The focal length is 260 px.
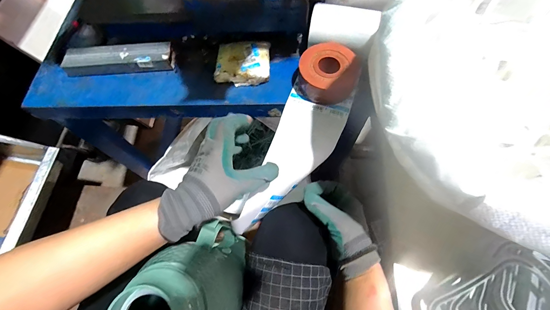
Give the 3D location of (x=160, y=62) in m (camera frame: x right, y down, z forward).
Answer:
(-0.215, -0.174, 0.481)

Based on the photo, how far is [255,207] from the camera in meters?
0.405

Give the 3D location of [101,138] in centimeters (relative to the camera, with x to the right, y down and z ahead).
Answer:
(-79.6, -7.7, 117.6)

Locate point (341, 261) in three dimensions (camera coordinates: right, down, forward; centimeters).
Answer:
(9.5, 15.4, 37.0)

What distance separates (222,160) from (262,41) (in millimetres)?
282

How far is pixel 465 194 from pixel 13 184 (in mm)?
1150

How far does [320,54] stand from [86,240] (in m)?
0.417

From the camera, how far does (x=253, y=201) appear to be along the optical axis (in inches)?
15.76

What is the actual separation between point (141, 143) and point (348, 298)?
1.187 m

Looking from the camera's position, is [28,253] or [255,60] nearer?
[28,253]

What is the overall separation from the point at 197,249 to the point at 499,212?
321mm

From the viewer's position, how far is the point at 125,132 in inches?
47.66

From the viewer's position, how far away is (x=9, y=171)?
792mm

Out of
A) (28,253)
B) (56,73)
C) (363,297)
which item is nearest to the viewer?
(28,253)

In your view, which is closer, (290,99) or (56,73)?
(290,99)

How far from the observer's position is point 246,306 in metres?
0.374

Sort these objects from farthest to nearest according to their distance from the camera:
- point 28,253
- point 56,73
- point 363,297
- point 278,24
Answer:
1. point 56,73
2. point 278,24
3. point 363,297
4. point 28,253

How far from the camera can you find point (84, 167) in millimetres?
1162

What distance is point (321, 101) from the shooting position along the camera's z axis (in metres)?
0.453

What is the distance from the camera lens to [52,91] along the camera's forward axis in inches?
19.51

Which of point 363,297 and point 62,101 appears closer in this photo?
point 363,297

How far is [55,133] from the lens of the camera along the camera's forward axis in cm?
106.5

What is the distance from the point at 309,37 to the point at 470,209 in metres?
0.362
